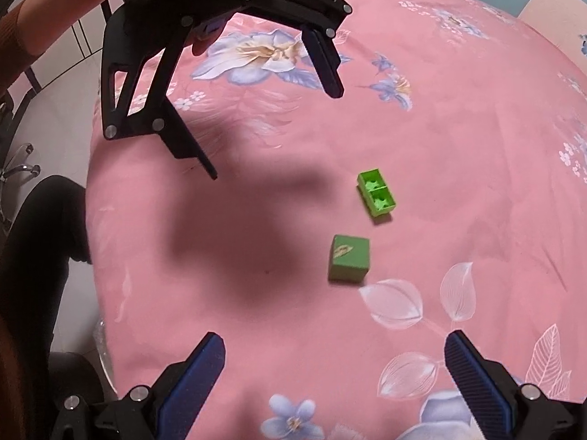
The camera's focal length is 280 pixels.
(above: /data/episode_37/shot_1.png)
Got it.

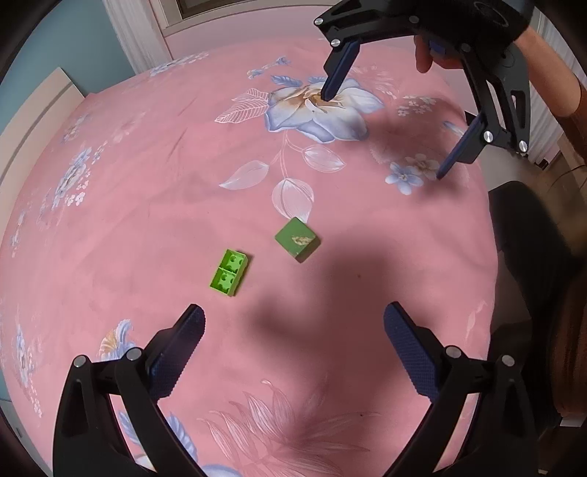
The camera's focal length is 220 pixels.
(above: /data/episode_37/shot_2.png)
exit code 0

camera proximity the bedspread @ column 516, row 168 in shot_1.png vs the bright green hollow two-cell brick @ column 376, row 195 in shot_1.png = the bright green hollow two-cell brick
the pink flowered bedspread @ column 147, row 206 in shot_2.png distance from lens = 0.270 metres
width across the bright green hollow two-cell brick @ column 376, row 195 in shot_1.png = 0.027 metres
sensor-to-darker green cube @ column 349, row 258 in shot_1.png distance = 0.215 metres
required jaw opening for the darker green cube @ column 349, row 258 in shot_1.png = 0.032 metres
